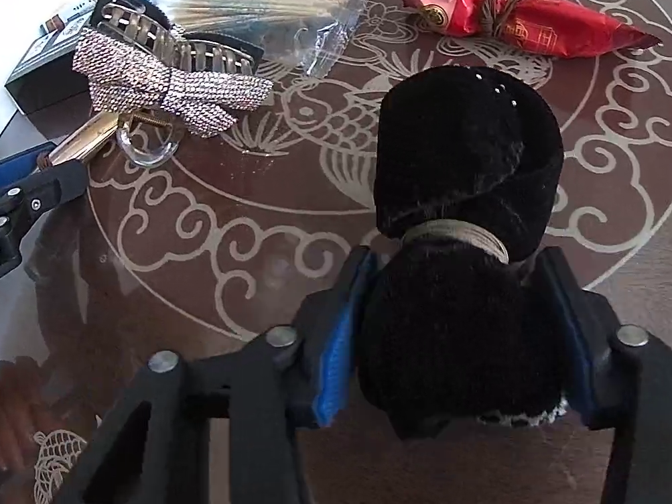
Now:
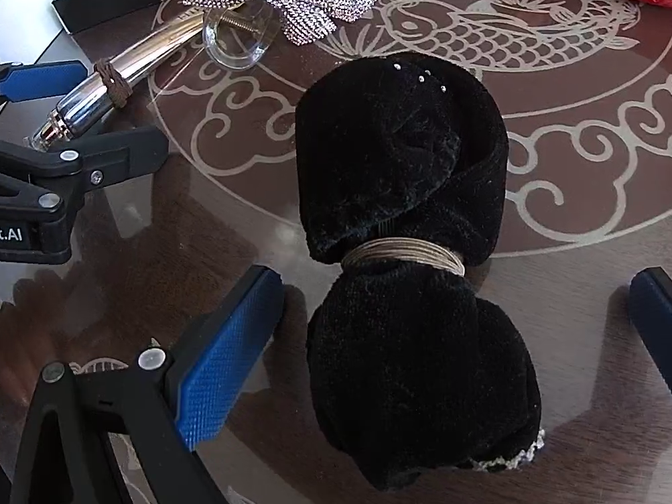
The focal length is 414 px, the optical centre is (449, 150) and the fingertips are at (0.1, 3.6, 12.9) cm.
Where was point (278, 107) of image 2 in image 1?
[186, 204]
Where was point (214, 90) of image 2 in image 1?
[136, 184]
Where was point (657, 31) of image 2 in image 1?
[572, 85]
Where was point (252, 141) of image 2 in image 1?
[165, 238]
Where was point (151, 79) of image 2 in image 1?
[87, 169]
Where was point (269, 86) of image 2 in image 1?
[179, 181]
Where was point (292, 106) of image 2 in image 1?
[198, 203]
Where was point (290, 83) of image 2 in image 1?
[197, 178]
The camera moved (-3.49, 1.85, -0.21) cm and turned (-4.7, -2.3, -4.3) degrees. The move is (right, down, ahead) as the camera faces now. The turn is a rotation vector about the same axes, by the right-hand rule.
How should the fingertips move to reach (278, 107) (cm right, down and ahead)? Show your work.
Same point in image 1: (186, 204)
Lens distortion: too large to triangulate
Depth ≈ 14.6 cm
Right of the camera ≈ -6.5 cm
Down from the camera ≈ -1.6 cm
From the fingertips = (right, down, depth) - fingertips = (-6.5, -1.6, 14.6) - (0.1, 3.6, 12.9) = (-6.6, -5.2, 1.7) cm
Between the fingers? no
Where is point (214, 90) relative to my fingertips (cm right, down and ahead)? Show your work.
Same point in image 1: (136, 184)
Lens distortion: too large to triangulate
Depth ≈ 15.3 cm
Right of the camera ≈ -9.9 cm
Down from the camera ≈ -2.6 cm
From the fingertips = (right, down, depth) - fingertips = (-9.9, -2.6, 15.3) - (0.1, 3.6, 12.9) = (-10.0, -6.2, 2.4) cm
Between the fingers? no
